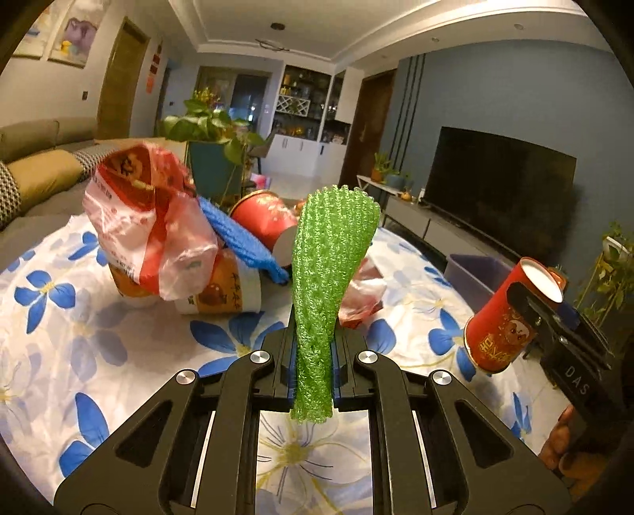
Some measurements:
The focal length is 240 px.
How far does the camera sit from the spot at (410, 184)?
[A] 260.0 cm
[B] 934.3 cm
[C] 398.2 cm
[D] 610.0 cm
A

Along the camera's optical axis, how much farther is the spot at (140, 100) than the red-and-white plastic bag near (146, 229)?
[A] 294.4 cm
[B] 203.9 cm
B

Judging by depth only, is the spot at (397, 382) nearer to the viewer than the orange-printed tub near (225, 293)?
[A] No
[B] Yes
B

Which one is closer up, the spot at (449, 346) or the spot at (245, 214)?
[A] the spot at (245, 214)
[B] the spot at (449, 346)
B

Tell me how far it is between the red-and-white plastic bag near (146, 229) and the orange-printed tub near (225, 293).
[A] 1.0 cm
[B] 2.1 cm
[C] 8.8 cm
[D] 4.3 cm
C

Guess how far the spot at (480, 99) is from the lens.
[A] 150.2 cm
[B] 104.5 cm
A

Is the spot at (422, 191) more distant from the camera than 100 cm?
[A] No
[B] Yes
B

